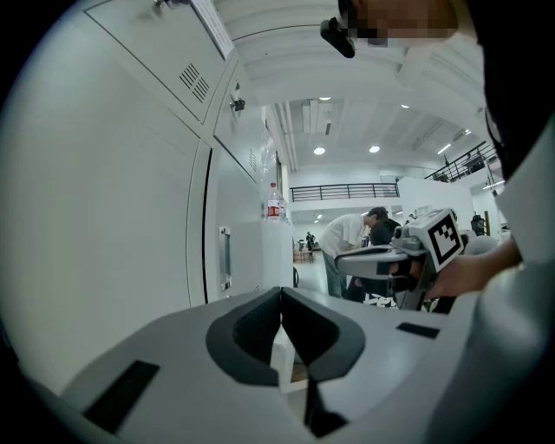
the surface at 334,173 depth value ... 5.68 m.
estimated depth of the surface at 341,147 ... 4.83 m.
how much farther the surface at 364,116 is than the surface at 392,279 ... 3.00 m.
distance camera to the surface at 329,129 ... 4.03 m.
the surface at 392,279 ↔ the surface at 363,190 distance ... 6.58 m.
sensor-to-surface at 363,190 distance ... 5.32 m.
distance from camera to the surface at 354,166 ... 5.50 m.
